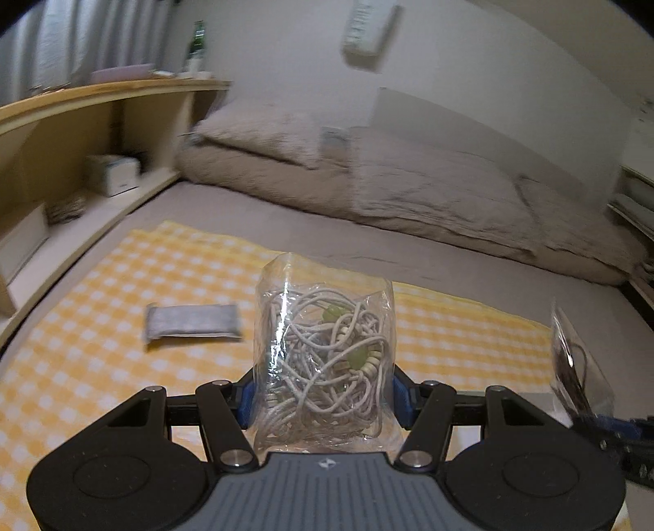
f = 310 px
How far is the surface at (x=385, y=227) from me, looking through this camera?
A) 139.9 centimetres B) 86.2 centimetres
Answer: B
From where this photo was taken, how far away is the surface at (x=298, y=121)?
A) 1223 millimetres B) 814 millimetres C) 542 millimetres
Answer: B
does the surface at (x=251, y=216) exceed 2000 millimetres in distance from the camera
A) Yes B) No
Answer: B
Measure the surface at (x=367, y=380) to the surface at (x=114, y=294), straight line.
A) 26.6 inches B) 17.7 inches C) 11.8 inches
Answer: B
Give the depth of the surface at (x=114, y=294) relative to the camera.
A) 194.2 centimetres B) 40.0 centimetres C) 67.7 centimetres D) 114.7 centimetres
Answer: B
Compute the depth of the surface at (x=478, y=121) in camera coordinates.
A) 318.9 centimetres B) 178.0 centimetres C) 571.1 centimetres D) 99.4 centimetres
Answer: D
